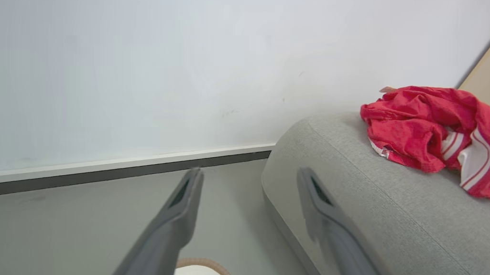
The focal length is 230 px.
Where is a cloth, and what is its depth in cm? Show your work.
Location: (434, 128)
Endpoints: (425, 171), (460, 90)
Size in the image = √((460 − 425)² + (171 − 90)²) = 88 px
Real size ≈ 15.7 cm
Distance = focal length × real size / size in the image = 230 × 15.7 / 88 = 41.0 cm
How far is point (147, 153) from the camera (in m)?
0.673
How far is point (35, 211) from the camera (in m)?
0.536
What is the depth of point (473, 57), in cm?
121.0
